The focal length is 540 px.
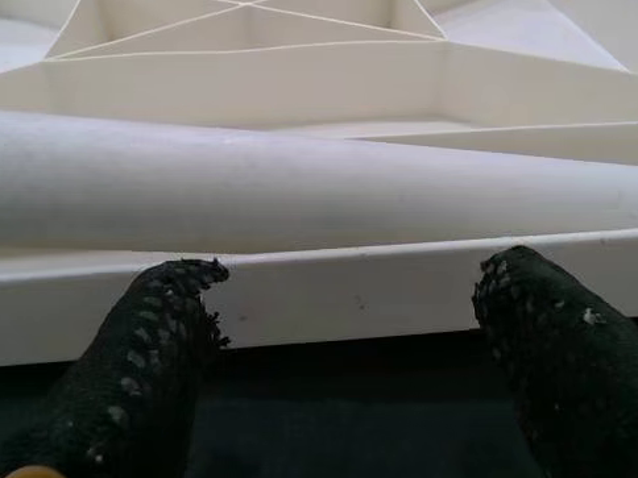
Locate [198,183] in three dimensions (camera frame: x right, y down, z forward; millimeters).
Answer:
(-29, -13, 127)

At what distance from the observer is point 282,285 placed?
11.3 centimetres

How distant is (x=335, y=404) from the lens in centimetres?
14.3

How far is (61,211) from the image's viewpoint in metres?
0.126

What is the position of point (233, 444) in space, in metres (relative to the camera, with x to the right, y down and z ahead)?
(-0.022, 0.052, 0.135)

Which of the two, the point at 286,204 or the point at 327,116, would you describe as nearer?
the point at 286,204

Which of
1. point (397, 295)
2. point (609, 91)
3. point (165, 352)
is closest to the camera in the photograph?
point (165, 352)

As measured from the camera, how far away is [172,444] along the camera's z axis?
0.068 m

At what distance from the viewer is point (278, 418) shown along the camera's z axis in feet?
0.460

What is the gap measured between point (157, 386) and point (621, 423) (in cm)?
5.5

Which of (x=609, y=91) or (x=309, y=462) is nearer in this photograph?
(x=309, y=462)

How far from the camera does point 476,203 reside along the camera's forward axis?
0.135 metres

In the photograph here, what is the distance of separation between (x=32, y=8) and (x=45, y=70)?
0.552ft

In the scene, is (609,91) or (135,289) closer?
(135,289)

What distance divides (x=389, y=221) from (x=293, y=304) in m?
0.033

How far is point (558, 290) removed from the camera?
0.079 meters

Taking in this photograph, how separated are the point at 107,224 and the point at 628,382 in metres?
0.110

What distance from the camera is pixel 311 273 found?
0.110m

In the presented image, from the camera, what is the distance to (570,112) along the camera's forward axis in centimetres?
21.3

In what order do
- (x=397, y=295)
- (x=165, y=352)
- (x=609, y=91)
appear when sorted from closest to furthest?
(x=165, y=352)
(x=397, y=295)
(x=609, y=91)

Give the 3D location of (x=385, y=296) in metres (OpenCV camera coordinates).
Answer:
(0.015, 0.013, 0.121)

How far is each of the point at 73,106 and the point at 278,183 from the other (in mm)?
114

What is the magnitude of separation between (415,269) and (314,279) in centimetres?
2.2
